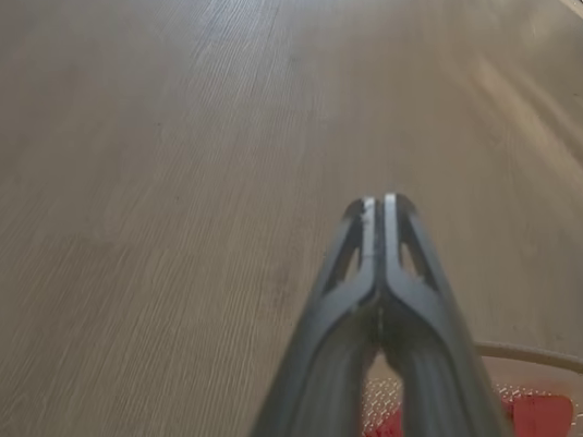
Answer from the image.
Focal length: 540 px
point <41, 69> vs point <68, 196> closest: Point <68, 196>.
lens-to-point <98, 117> distance: 83 cm.
farther from lens, point <166, 216> or point <424, 24>: Point <424, 24>.
point <280, 274> depth (from camera): 68 cm.
viewer distance to point <97, 73>: 90 cm.
